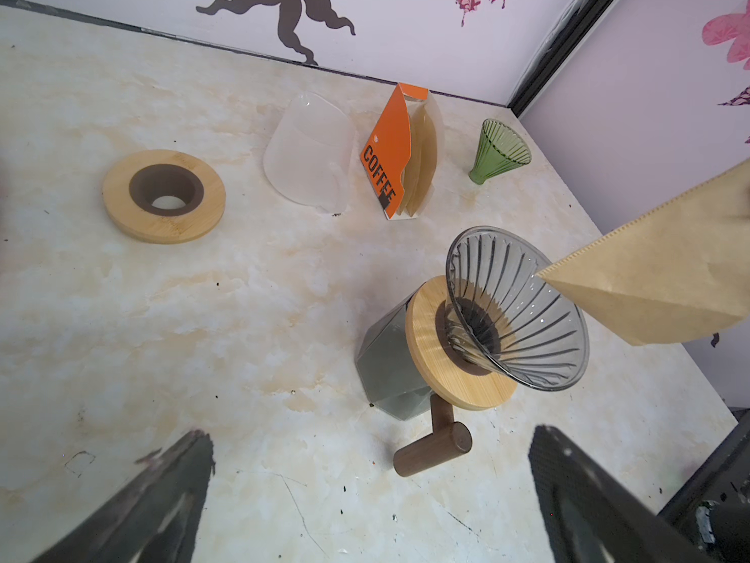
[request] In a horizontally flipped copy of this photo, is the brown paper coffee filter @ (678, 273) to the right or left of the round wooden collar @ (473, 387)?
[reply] left
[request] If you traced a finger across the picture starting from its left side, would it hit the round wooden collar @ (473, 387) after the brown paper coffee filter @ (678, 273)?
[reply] no
